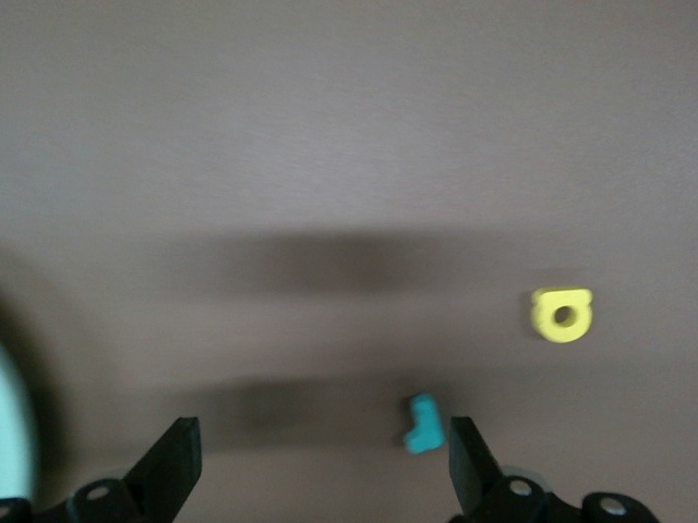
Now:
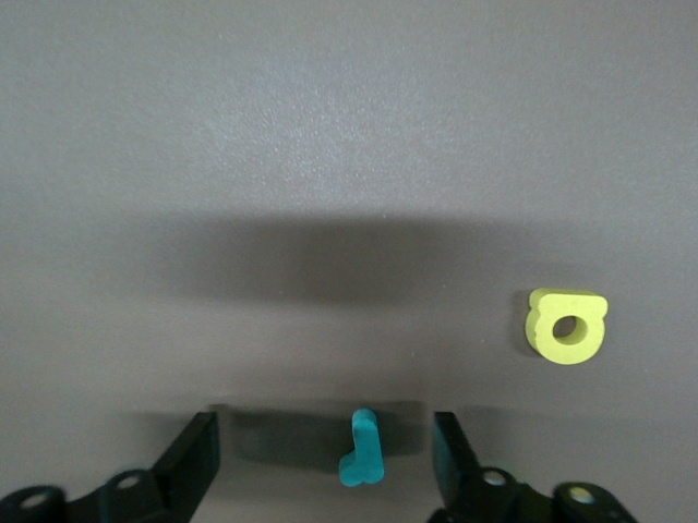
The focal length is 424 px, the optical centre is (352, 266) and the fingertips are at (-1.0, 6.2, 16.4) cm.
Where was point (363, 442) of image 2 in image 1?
[424, 419]
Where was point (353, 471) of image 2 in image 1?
[418, 441]
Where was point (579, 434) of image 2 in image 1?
[582, 394]
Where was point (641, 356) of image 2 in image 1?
[623, 330]
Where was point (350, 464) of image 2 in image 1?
[415, 437]
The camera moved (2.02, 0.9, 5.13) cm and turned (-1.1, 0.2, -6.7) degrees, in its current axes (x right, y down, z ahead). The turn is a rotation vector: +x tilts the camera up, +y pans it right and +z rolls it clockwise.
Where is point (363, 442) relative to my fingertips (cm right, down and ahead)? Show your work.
Match in image 1: (424, 419)
Lens distortion: small
Corrected for the turn = (424, 419) rotated by (1.1, -0.2, 6.7) degrees = (404, 417)
Parallax in x = 404 - 363 = 41 px
Pixels from centre = 404 - 352 = 52 px
Depth = (focal length × move right - pixels from centre × move ahead) / parallax = (424 × 2.02 - 52 × 5.13) / 41 = (856.48 - 266.76) / 41 = 589.72 / 41 = 14.4 cm
Right of the camera = (x - centre x) × depth / focal length = (363 - 352) × 14.4 / 424 = 0.4 cm
Down from the camera = (y - centre y) × depth / focal length = (442 - 266) × 14.4 / 424 = 6.0 cm
From the fingertips = (right, down, depth) - fingertips = (0.4, 6.0, 14.4) - (-1.0, 6.2, 16.4) = (1.4, -0.2, -2.0) cm
If I closed now, would that point be between the fingertips? yes
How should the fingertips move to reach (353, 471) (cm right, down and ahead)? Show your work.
Match in image 1: (418, 441)
Lens distortion: small
Corrected for the turn = (418, 441) rotated by (1.1, -0.2, 6.7) degrees = (396, 438)
Parallax in x = 396 - 353 = 43 px
Pixels from centre = 396 - 352 = 44 px
Depth = (focal length × move right - pixels from centre × move ahead) / parallax = (424 × 2.02 - 44 × 5.13) / 43 = (856.48 - 225.72) / 43 = 630.76 / 43 = 14.7 cm
Right of the camera = (x - centre x) × depth / focal length = (353 - 352) × 14.7 / 424 = 0.0 cm
Down from the camera = (y - centre y) × depth / focal length = (471 - 266) × 14.7 / 424 = 7.1 cm
From the fingertips = (right, down, depth) - fingertips = (0.0, 7.1, 14.7) - (-1.0, 6.2, 16.4) = (1.0, 0.9, -1.7) cm
If I closed now, would that point be between the fingertips? yes
